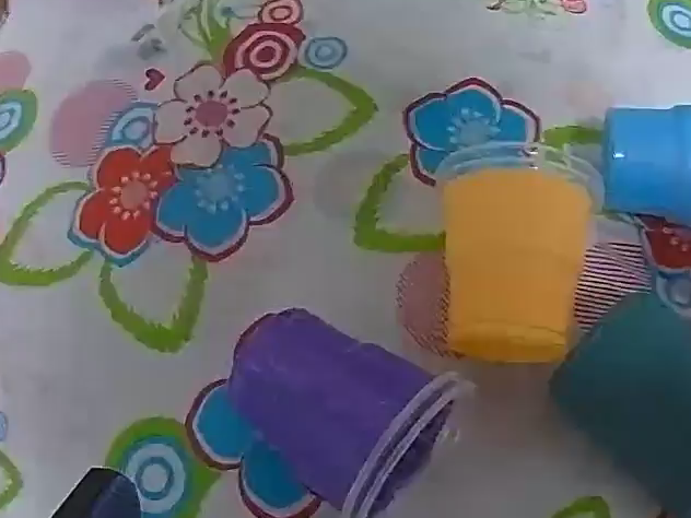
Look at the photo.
**If a bug swapped left and right in a detector, which object would it wrongly call the left one, the blue cup located at [684, 165] or the purple cup located at [356, 421]? Answer in JSON.**
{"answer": "the blue cup"}

**Tearing strips off a print of this image starting at its top, which of the purple cup located at [356, 421] or the blue cup located at [684, 165] is torn away first? Answer in JSON.**
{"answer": "the blue cup"}

**If a person looks straight into the lens, is the purple cup located at [356, 421] on their right side relative to the blue cup located at [684, 165]? Answer in JSON.**
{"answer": "yes"}

